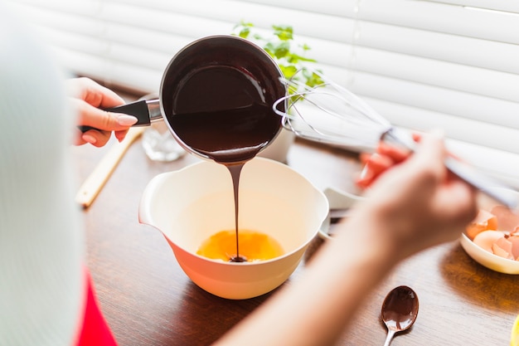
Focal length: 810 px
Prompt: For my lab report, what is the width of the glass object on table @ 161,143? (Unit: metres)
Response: 0.066 m.

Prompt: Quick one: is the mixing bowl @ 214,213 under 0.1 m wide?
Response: No.

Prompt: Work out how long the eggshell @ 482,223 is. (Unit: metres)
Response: 0.044 m.

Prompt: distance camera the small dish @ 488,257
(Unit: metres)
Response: 1.014 m.

